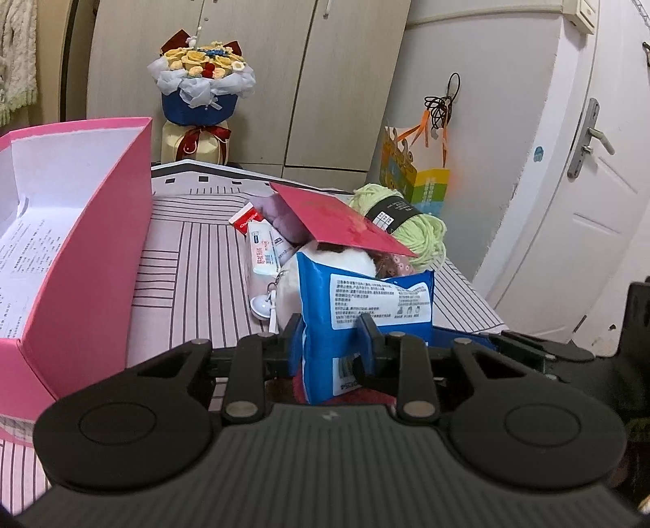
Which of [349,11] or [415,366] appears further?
[349,11]

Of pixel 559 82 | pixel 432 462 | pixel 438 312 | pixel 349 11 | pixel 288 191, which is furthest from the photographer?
pixel 349 11

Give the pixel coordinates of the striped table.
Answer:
[191, 264]

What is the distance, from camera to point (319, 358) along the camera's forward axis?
0.142m

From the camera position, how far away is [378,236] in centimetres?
25.1

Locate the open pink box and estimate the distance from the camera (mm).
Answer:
(81, 244), 102 mm

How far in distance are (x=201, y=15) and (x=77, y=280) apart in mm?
933

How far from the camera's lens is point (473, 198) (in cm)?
67.9

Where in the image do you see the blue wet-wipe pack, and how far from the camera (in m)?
(329, 345), 0.145 m

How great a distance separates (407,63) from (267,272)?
1.062 meters

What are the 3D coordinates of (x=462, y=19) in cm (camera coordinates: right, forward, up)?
(40.4, 64.6, 69.6)

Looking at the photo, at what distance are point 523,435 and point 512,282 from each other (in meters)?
0.814

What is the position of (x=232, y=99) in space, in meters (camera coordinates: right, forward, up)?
(-0.235, 0.659, 0.373)

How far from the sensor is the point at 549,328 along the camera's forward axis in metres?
0.935

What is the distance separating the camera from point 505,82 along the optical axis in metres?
0.547

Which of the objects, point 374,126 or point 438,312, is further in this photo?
point 374,126

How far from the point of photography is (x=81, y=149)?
23.4cm

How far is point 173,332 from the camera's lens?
19.6cm

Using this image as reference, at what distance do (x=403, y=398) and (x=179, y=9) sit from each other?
3.358 ft

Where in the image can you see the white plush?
(341, 262)

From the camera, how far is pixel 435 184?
0.718 m
